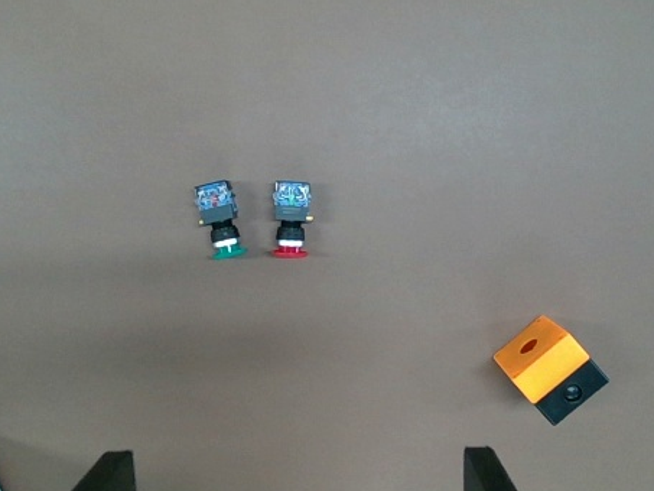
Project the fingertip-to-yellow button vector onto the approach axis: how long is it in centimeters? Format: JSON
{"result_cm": 36.5}
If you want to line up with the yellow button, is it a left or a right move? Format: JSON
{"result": "right"}
